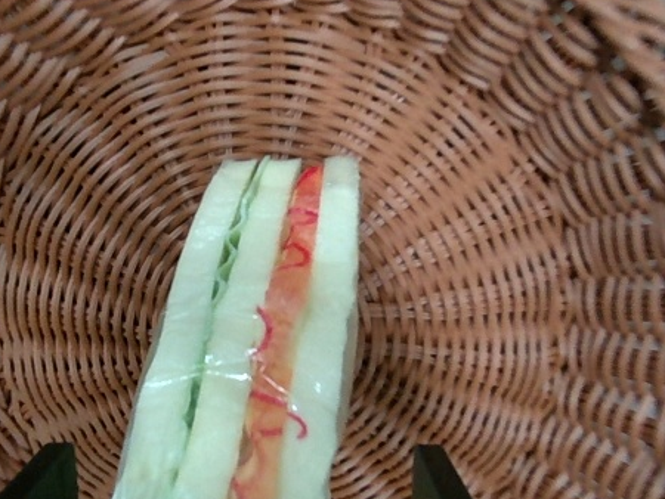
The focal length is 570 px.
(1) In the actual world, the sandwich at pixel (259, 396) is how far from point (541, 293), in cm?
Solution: 11.8 cm
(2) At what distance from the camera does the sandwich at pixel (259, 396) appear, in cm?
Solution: 13.5 cm
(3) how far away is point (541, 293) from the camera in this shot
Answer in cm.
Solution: 20.8 cm
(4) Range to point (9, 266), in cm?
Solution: 21.0 cm
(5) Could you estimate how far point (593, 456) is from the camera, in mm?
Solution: 200 mm
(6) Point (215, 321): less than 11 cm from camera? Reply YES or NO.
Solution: NO
